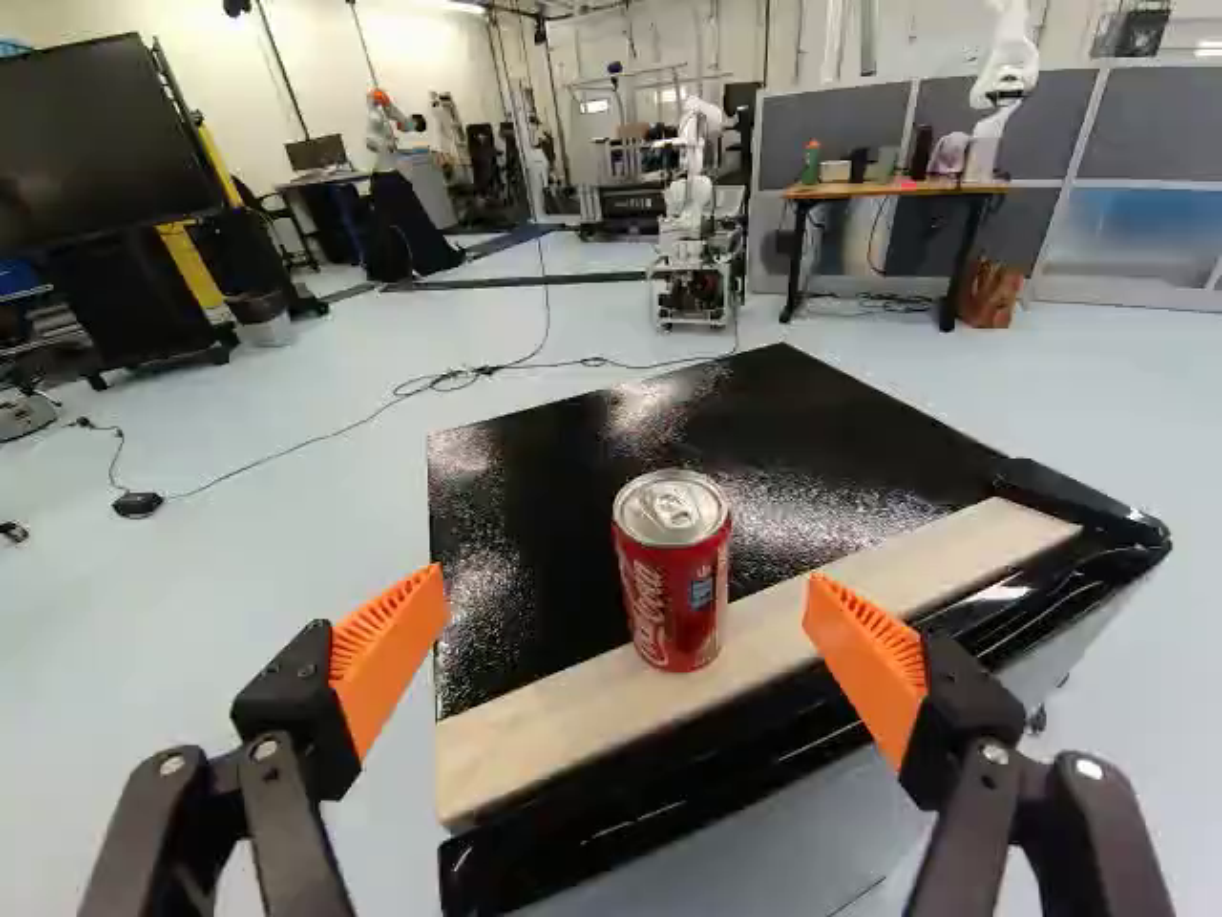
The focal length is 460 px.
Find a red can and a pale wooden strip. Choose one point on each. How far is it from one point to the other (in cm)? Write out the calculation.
Red can: at (673, 514), depth ≈ 22.1 cm
Pale wooden strip: at (499, 749), depth ≈ 23.6 cm
Offset across the image ≈ 15.2 cm
Depth offset = 23.6 - 22.1 = 1.5 cm
Total distance = sqrt(offset across the image^2 + depth offset^2) = sqrt(15.2^2 + 1.5^2) = 15.3 cm
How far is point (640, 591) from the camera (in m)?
0.23
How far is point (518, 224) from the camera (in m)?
7.33
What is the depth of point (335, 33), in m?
5.19
